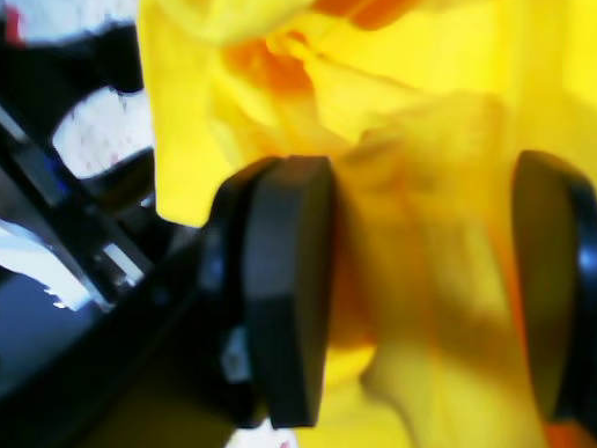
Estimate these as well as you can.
What distance is pixel 181,369 from the camera at? -> 0.081 m
Check which of pixel 221,376 and pixel 81,410 is farther from the camera. -> pixel 221,376
In this picture, how far from the camera is pixel 175,317? -> 0.080 m
